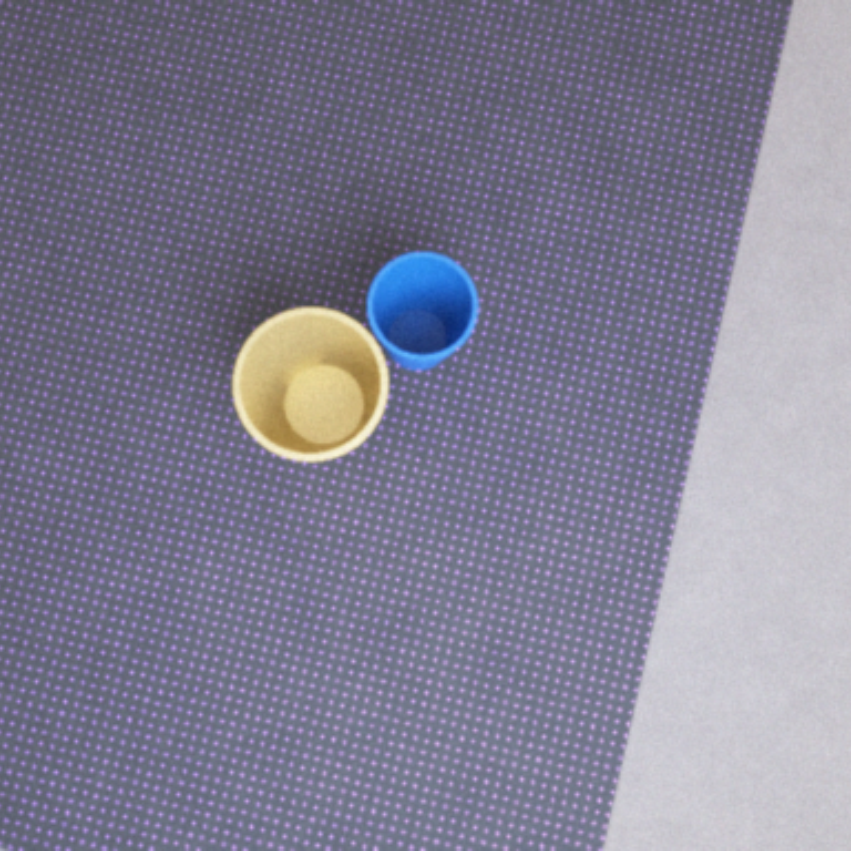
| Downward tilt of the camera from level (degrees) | 84° |
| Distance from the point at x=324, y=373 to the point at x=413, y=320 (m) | 0.082 meters |
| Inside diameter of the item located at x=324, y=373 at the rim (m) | 0.092 meters |
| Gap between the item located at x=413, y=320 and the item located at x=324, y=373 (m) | 0.005 meters |
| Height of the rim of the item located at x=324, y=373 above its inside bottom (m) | 0.103 meters |
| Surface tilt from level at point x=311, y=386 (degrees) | 0° |
